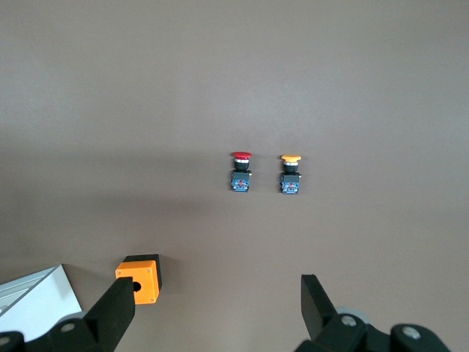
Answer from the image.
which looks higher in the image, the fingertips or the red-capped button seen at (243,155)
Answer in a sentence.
In the image, the red-capped button seen at (243,155) appears higher than the fingertips.
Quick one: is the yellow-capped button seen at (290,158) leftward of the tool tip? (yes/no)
no
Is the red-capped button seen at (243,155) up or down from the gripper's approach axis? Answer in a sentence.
Go up.
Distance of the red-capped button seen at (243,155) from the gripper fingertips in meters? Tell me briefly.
0.406 m in a straight line.
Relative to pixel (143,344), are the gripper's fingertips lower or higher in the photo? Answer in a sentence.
In the photo, the gripper's fingertips appear higher than pixel (143,344).
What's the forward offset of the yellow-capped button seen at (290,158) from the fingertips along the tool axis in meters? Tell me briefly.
About 0.406 m, forward only.
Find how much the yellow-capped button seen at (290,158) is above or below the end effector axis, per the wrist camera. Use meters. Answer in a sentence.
Jog 0.051 m up.
